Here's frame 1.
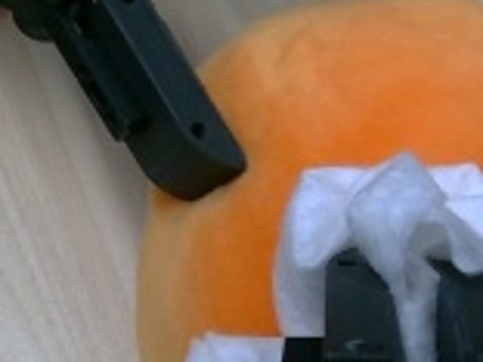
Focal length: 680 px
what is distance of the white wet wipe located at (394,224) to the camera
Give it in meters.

0.087 m.

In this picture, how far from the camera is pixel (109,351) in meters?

0.196 m.

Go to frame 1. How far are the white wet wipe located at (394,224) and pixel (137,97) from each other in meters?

0.064 m.

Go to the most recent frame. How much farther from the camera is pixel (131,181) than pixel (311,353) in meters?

0.150 m.

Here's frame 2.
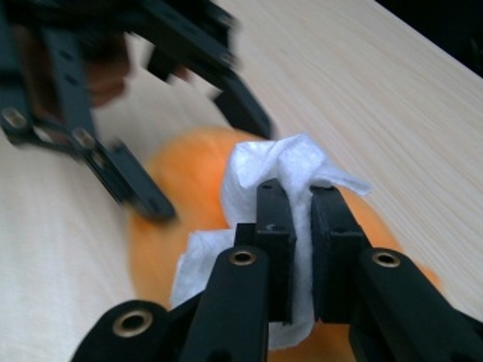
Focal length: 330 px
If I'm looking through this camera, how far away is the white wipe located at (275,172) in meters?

0.105 m.

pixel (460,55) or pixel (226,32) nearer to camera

Pixel (226,32).

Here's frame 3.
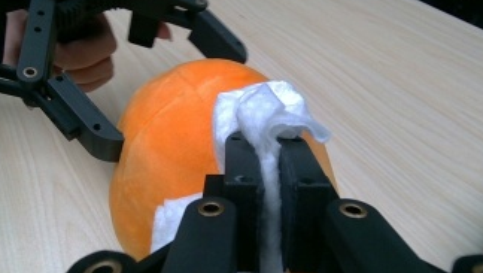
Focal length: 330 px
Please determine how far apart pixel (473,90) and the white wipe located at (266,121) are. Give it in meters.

0.356 m.

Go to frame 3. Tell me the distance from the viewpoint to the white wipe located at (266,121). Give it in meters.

0.089 m.

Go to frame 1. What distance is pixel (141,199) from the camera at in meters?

0.228 m.

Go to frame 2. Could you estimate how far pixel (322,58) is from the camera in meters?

0.404 m.

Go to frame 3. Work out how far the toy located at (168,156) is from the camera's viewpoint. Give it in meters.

0.106 m.

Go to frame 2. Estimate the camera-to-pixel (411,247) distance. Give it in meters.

0.251 m.

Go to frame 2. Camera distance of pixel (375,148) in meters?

0.316 m.

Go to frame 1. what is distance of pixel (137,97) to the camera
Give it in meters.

0.134 m.

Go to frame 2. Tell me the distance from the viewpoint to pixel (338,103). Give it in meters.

0.351 m.

